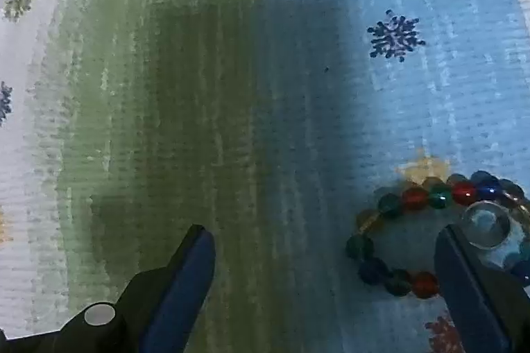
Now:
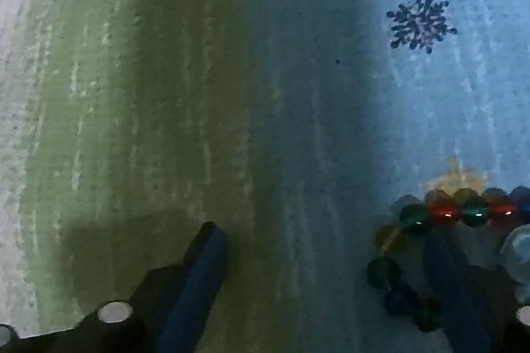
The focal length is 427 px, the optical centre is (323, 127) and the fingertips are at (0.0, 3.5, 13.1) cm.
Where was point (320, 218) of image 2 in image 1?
[310, 194]
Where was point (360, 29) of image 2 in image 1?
[344, 43]
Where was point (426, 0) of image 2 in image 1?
[400, 18]
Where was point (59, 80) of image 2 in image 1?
[91, 81]
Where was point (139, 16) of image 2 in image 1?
[160, 29]
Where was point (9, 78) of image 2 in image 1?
[45, 79]
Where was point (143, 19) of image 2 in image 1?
[163, 32]
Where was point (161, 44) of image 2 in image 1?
[179, 54]
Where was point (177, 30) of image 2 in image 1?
[193, 42]
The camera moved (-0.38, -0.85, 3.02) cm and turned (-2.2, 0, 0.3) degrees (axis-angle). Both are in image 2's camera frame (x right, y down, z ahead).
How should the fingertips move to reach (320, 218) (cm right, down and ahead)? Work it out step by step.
Same point in image 1: (310, 194)
Lens distortion: small
With the camera's turn undone = (310, 194) rotated by (2.2, 0, -0.3) degrees = (310, 177)
Disparity in y = 177 − 218 = -41 px
Pixels from centre = 177 − 127 = 50 px
Depth = (focal length × move down − pixels from centre × move ahead) / disparity = (427 × (-0.85) − 50 × 3.02) / (-41) = (-362.95 − 151) / (-41) = -513.95 / (-41) = 12.5 cm
Right of the camera = (x − centre x) × depth / focal length = (320 − 323) × 12.5 / 427 = -0.1 cm
Down from the camera = (y − centre y) × depth / focal length = (218 − 127) × 12.5 / 427 = 2.7 cm
Offset = (right, down, depth) − fingertips = (-0.1, 2.7, 12.5) − (0.0, 3.5, 13.1) = (-0.1, -0.8, -0.6) cm
Would the fingertips close on that exact spot? yes
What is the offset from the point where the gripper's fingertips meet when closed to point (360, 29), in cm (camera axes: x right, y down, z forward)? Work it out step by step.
Same point in image 1: (344, 43)
Lens distortion: small
With the camera's turn undone = (344, 43) rotated by (2.2, 0, -0.3) degrees = (344, 26)
Disparity in x = 344 − 360 = -16 px
Pixels from centre = 344 − 323 = 21 px
Depth = (focal length × move right − pixels from centre × move ahead) / disparity = (427 × (-0.38) − 21 × 3.02) / (-16) = (-162.26 − 63.42) / (-16) = -225.68 / (-16) = 14.1 cm
Right of the camera = (x − centre x) × depth / focal length = (360 − 323) × 14.1 / 427 = 1.2 cm
Down from the camera = (y − centre y) × depth / focal length = (29 − 127) × 14.1 / 427 = -3.2 cm
Offset = (right, down, depth) − fingertips = (1.2, -3.2, 14.1) − (0.0, 3.5, 13.1) = (1.2, -6.7, 1.0) cm
Would the fingertips close on that exact spot? no
